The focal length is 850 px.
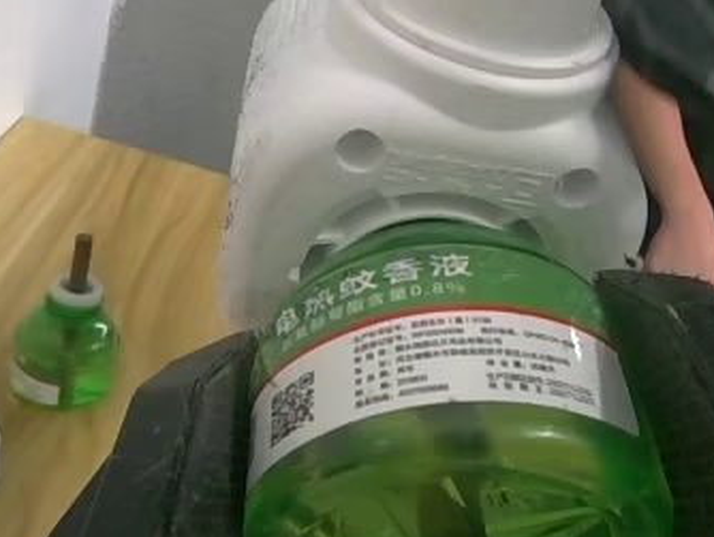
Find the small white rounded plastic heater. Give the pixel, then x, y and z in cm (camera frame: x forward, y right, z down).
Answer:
(430,112), at (9.3, 0.8, -1.7)

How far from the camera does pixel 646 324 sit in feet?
0.263

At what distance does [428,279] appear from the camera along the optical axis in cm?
8.2

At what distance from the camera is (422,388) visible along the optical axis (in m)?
0.074

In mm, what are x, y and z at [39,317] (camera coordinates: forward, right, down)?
(336, -126, 20)

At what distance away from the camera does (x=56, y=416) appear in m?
0.337

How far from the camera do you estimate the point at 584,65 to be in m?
0.094

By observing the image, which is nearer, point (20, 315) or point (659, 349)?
point (659, 349)

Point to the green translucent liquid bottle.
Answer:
(449, 437)

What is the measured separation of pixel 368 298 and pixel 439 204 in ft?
0.071

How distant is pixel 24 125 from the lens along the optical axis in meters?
0.535

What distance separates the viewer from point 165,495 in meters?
0.068

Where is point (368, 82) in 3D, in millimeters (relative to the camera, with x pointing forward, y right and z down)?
(94, 2, -21)

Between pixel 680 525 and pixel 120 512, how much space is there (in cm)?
4.8

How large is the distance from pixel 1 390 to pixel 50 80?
347 millimetres

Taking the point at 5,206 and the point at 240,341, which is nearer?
the point at 240,341

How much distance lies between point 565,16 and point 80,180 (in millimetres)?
444

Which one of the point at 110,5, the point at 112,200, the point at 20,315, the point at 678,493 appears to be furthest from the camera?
the point at 110,5

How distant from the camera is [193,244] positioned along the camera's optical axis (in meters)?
0.472
